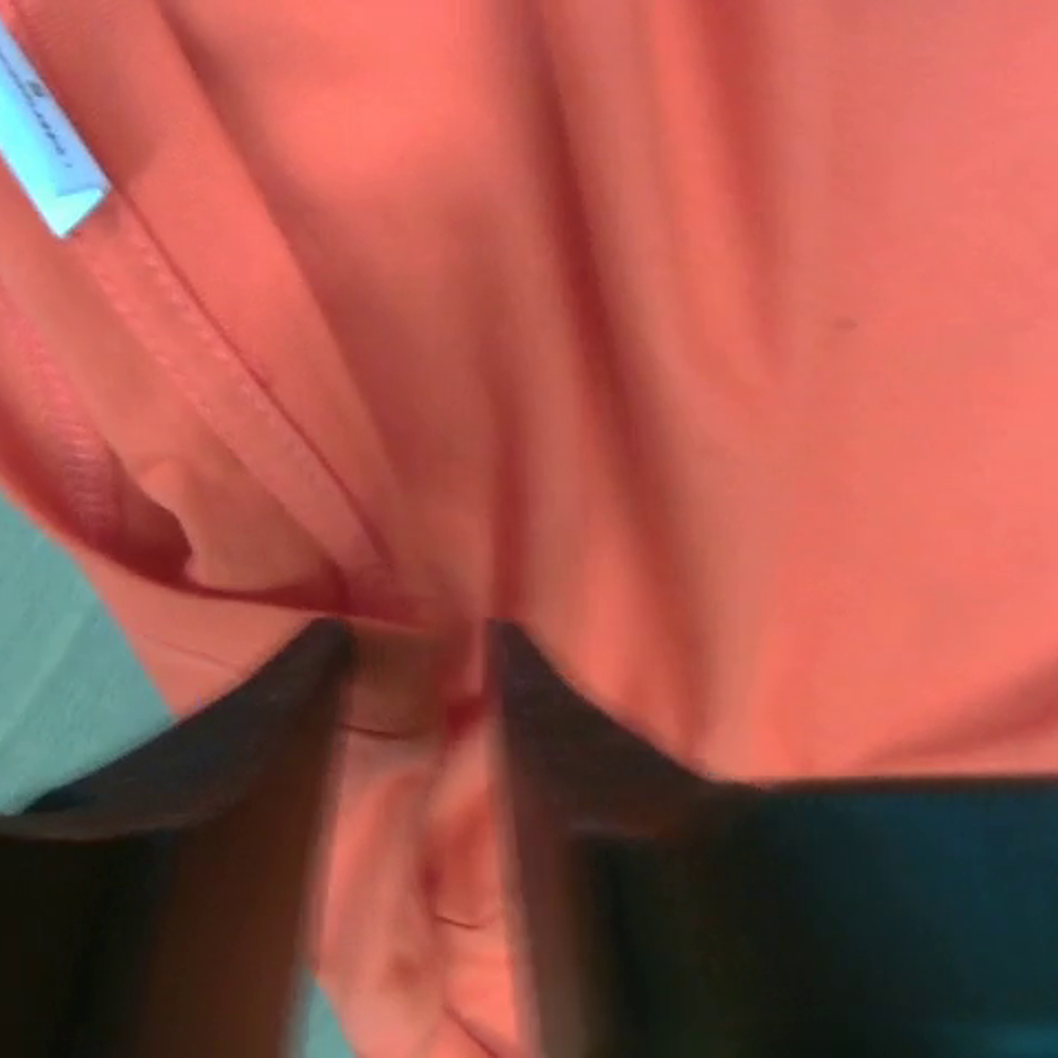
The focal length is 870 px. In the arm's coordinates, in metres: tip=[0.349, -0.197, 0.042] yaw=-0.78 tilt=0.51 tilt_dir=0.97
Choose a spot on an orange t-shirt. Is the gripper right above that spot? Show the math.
Orange t-shirt: pixel (796, 331)
Going straight down, the gripper lands at: (425, 597)
Gap right in the image ≈ 0.063 m
Gap up in the image ≈ 0.050 m
Image right, in the arm's axes = (cos(yaw), sin(yaw)) = (cos(-0.78), sin(-0.78)) = (0.711, -0.703)
Image up, in the arm's axes = (-sin(yaw), cos(yaw)) = (0.703, 0.711)
Move = gap right × image right + gap up × image up = 0.063 × (0.711, -0.703) + 0.050 × (0.703, 0.711) = (0.080, -0.009) m
New position = tip + move = (0.349, -0.197) + (0.080, -0.009) = (0.429, -0.206) m
Length of the move = √(0.080² + (-0.009)²) = 0.081 m
Lined up (within 0.02 m)? 0.081 ≥ 0.02, so no
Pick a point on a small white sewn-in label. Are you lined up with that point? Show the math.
Small white sewn-in label: pixel (16, 115)
Going straight down, the gripper lands at: (425, 597)
Gap right in the image ≈ -0.056 m
Gap up in the image ≈ 0.082 m
Image right, in the arm's axes = (cos(yaw), sin(yaw)) = (cos(-0.78), sin(-0.78)) = (0.711, -0.703)
Image up, in the arm's axes = (-sin(yaw), cos(yaw)) = (0.703, 0.711)
Move = gap right × image right + gap up × image up = -0.056 × (0.711, -0.703) + 0.082 × (0.703, 0.711) = (0.018, 0.098) m
New position = tip + move = (0.349, -0.197) + (0.018, 0.098) = (0.367, -0.099) m
Length of the move = √(0.018² + 0.098²) = 0.100 m
Lined up (within 0.02 m)? 0.100 ≥ 0.02, so no
